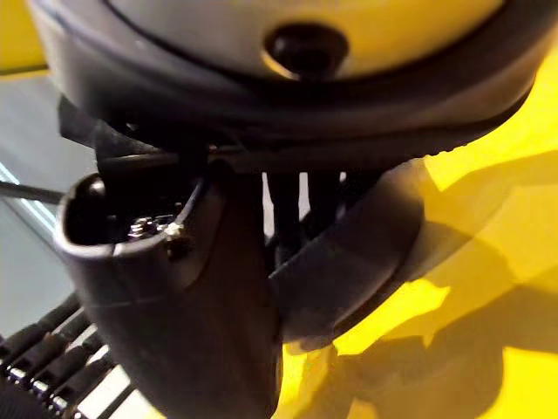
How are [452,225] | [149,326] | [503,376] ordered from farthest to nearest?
1. [452,225]
2. [503,376]
3. [149,326]

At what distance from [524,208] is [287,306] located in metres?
0.098

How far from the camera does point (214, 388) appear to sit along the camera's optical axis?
68mm

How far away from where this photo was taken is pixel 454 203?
4.39 inches

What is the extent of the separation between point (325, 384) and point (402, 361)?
0.034 meters

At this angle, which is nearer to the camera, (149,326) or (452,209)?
(149,326)

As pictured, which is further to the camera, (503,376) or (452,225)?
(452,225)

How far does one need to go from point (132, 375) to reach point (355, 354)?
0.089 meters

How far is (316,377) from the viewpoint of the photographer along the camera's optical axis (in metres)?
0.116

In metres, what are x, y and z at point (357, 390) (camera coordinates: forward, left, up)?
(0.110, -0.030, -0.074)

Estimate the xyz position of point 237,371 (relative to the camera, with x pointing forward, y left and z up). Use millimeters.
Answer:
(65, 12, -39)

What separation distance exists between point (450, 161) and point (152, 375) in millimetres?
140

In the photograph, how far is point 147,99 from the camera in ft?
0.169

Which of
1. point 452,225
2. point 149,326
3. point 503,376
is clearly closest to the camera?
point 149,326

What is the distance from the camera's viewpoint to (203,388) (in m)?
0.067

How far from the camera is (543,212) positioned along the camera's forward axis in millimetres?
99

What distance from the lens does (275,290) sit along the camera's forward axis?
83 mm

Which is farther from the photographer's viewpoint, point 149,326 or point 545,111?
point 545,111

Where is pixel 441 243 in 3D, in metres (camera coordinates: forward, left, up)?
(0.117, -0.069, -0.013)

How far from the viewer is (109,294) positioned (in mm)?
55

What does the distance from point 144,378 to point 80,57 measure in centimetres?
7.1

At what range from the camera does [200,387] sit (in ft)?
0.216
